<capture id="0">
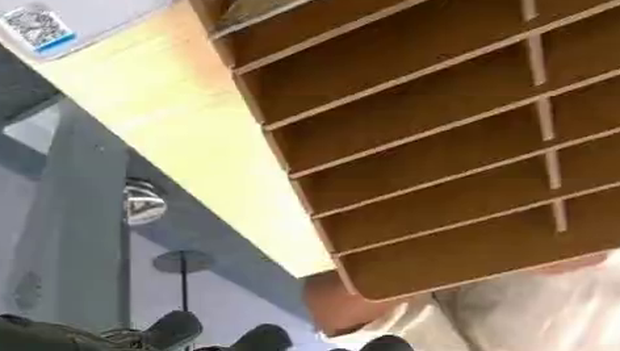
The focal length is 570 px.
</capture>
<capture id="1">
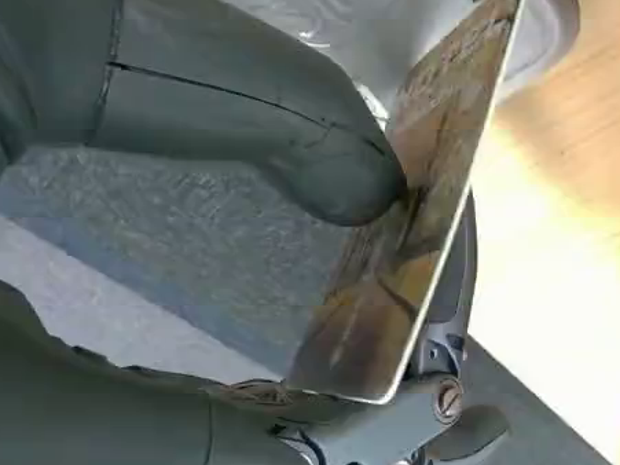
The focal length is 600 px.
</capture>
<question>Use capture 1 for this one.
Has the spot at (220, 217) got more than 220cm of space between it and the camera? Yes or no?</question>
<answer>no</answer>
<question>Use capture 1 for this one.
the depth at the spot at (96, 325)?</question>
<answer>164.8cm</answer>
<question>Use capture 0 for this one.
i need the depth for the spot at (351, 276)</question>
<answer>28.3cm</answer>
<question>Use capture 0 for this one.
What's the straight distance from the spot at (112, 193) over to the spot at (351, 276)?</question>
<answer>134.1cm</answer>
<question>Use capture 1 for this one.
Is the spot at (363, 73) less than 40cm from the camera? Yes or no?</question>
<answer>yes</answer>
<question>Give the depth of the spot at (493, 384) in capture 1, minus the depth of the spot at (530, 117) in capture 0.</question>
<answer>141.0cm</answer>
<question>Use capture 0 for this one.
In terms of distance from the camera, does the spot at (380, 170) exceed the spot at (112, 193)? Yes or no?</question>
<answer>no</answer>
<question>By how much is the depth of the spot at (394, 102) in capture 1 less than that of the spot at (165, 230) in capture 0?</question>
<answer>215.0cm</answer>
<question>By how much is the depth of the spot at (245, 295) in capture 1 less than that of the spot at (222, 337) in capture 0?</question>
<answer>258.7cm</answer>
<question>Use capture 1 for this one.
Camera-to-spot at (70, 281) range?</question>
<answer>152.4cm</answer>
